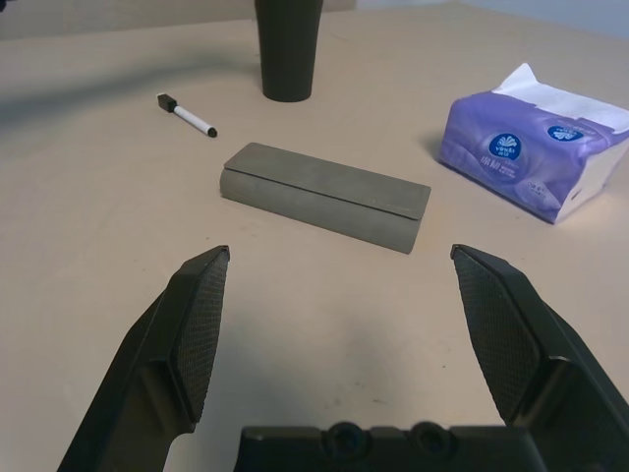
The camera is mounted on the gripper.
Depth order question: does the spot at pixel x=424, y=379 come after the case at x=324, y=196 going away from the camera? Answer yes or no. No
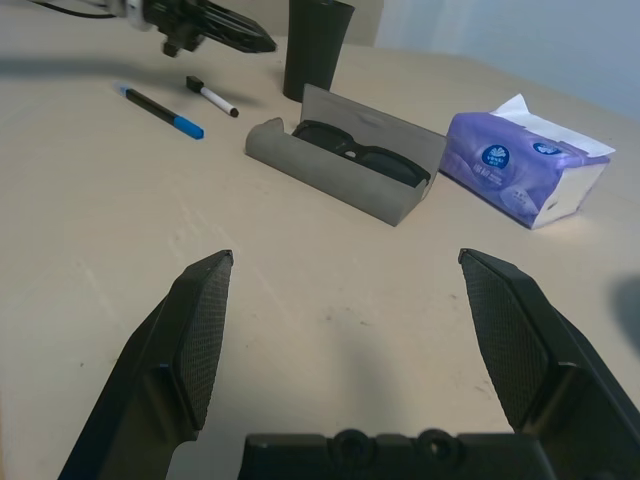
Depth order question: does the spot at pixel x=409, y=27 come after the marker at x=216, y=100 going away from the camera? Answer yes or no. Yes
